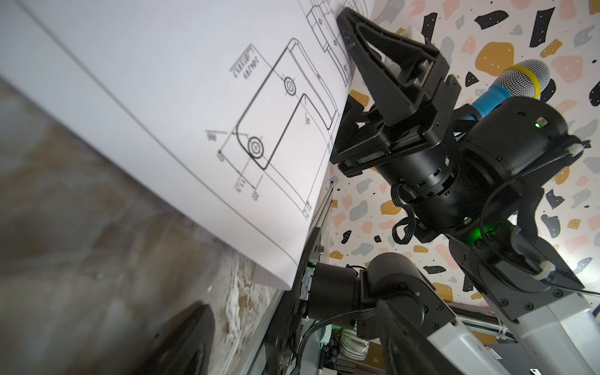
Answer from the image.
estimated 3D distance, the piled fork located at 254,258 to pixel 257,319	Can't see any piled fork.
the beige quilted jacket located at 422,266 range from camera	No beige quilted jacket visible.
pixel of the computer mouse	Can't see any computer mouse.
